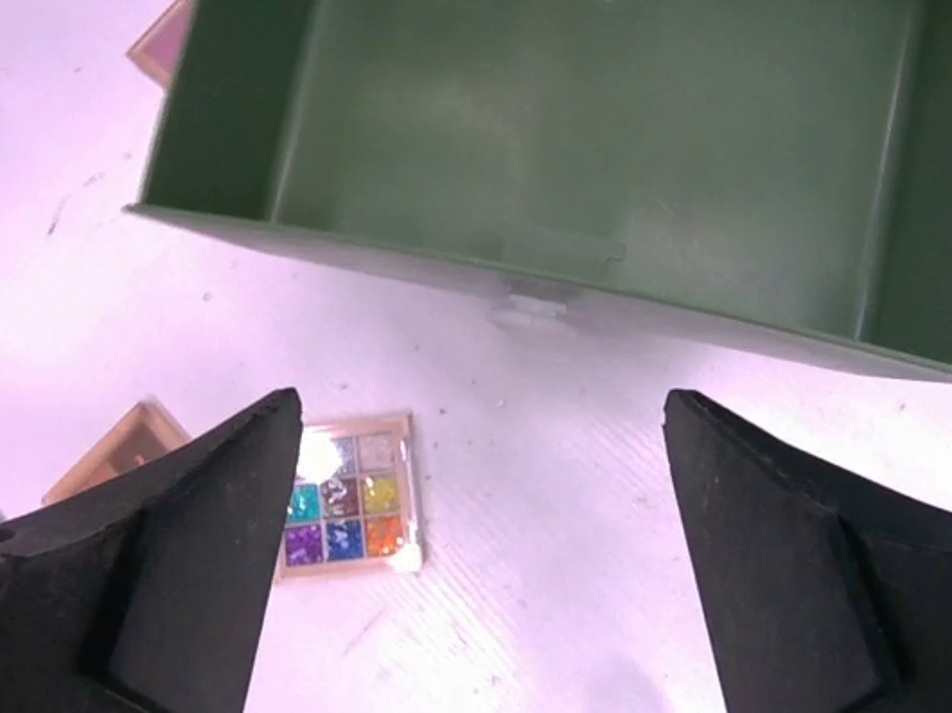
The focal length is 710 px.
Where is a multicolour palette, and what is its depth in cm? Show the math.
Location: (349, 521)
Endpoints: (342, 422), (350, 567)
Span in pixels = √((350 - 342)² + (567 - 422)²) = 145 px
Real span ≈ 6.7 cm
Distance = focal length × real span / span in pixels = 710 × 6.7 / 145 = 32.8 cm
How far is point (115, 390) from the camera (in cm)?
35.2
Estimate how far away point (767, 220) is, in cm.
19.7
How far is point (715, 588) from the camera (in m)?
0.118
